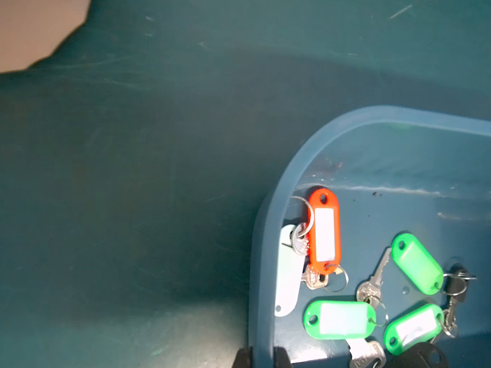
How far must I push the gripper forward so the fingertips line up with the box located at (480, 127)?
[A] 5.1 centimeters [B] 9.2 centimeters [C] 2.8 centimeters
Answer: A
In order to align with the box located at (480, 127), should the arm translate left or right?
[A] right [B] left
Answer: A
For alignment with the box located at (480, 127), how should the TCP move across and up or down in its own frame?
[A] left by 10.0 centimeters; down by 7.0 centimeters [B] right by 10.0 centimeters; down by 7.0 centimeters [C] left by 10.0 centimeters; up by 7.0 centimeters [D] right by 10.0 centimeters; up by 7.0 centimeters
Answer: D
